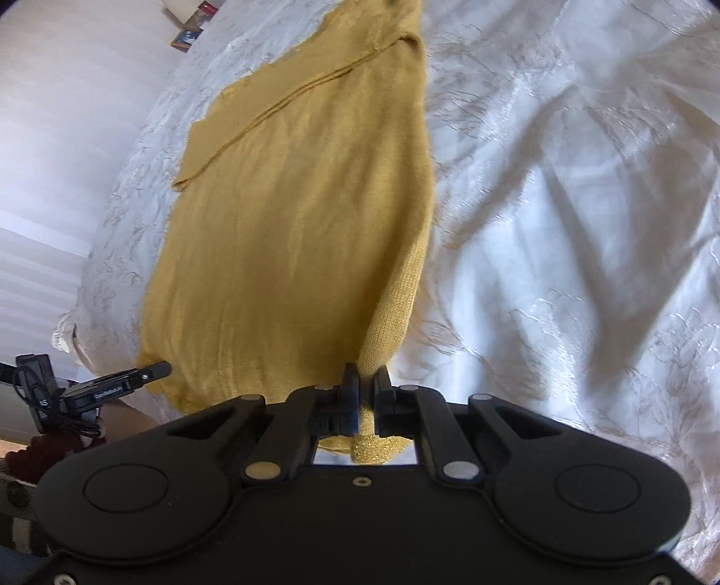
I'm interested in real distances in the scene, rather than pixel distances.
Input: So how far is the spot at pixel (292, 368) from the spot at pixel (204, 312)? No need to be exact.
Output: 132 millimeters.
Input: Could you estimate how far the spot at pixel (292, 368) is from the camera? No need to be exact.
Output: 201 millimeters.
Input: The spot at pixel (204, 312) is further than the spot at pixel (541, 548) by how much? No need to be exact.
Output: 247 millimeters.
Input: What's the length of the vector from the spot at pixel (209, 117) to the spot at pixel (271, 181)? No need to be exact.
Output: 324 millimeters.
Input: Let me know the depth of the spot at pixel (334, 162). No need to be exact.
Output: 221 millimeters.
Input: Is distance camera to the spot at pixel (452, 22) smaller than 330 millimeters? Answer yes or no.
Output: Yes.
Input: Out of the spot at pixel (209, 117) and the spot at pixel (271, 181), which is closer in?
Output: The spot at pixel (271, 181).
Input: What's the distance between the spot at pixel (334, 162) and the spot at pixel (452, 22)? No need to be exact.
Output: 168 millimeters.
